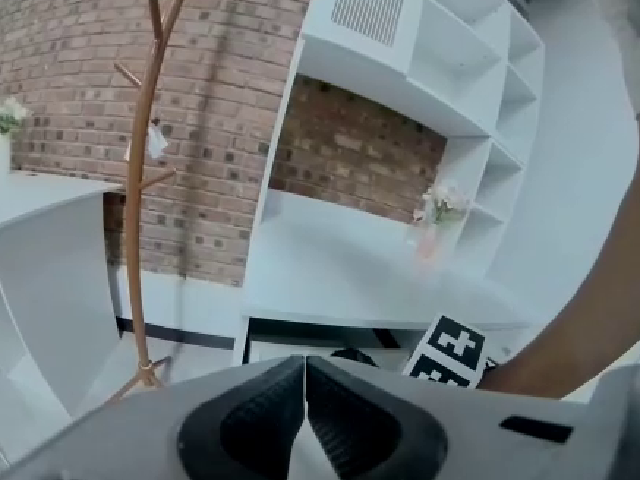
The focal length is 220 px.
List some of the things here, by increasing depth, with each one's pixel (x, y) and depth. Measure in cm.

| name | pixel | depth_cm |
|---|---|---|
| white desk | [311, 261] | 45.1 |
| flower vase | [429, 242] | 75.9 |

